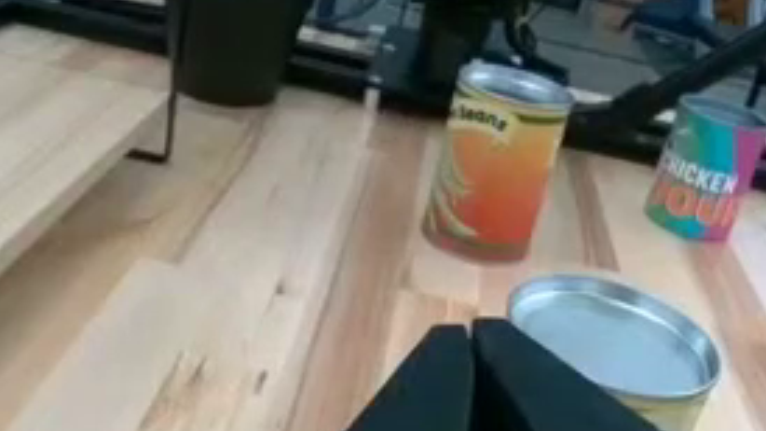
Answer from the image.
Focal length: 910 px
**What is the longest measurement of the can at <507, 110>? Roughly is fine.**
Approximately 11 centimeters.

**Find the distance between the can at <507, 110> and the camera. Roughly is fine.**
Estimated at 49 centimeters.

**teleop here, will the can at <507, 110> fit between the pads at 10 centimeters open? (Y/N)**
Y

